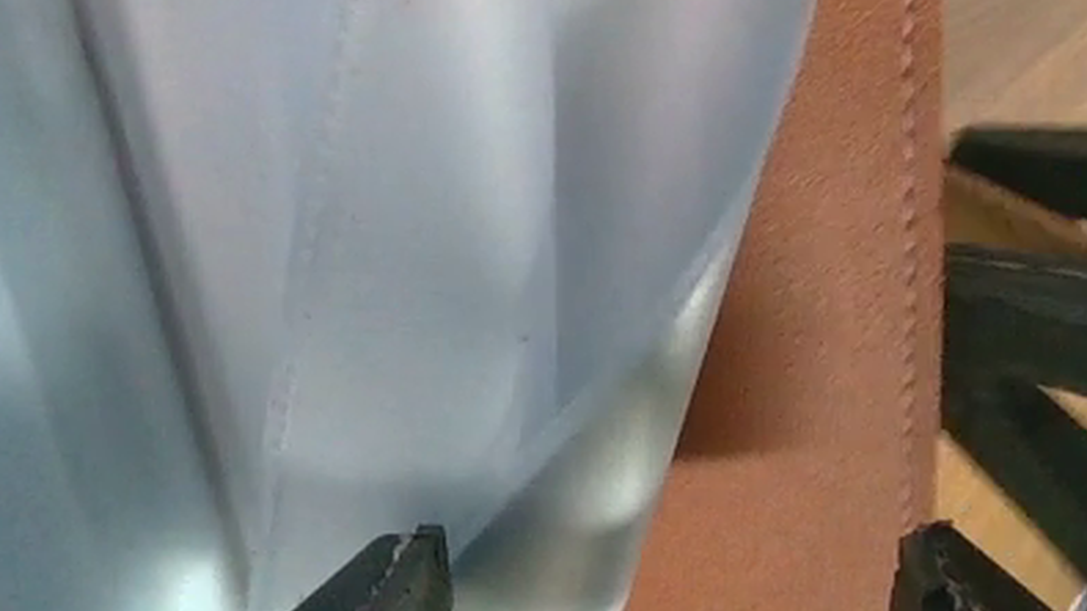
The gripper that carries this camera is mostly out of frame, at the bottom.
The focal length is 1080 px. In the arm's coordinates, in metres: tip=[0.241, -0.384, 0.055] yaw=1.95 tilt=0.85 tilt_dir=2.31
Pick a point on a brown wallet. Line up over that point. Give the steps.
Brown wallet: at (802, 480)
Where the gripper would land: (593, 561)
Offset right in the picture ≈ 0.021 m
Offset up in the picture ≈ 0.004 m
Picture right, in the arm's axes = (cos(yaw), sin(yaw)) = (cos(1.95), sin(1.95)) = (-0.370, 0.929)
Picture up, in the arm's axes = (-sin(yaw), cos(yaw)) = (-0.929, -0.370)
Move = offset right × picture right + offset up × picture up = 0.021 × (-0.370, 0.929) + 0.004 × (-0.929, -0.370) = (-0.011, 0.018) m
New position = tip + move = (0.241, -0.384) + (-0.011, 0.018) = (0.230, -0.366) m
Length of the move = √((-0.011)² + 0.018²) = 0.021 m
Lined up to begin with (within 0.02 m)? 0.021 ≥ 0.02, so no
